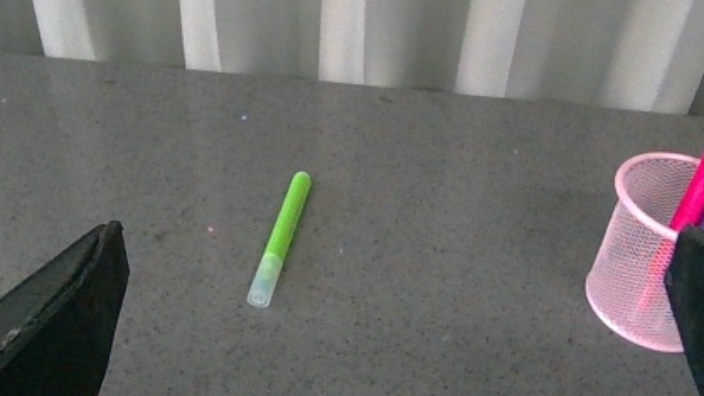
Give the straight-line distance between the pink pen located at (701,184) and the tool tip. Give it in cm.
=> I'd put it at 37.4 cm.
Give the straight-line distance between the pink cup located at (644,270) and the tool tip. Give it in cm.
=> I'd put it at 36.2 cm.
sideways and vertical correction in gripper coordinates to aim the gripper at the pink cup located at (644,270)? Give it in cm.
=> The in-plane displacement from the gripper axis to the pink cup located at (644,270) amounts to 18.2 cm to the right and 21.7 cm down.
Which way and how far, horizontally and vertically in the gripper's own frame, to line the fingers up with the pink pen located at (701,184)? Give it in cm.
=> Go 21.7 cm to the right and 17.2 cm down.
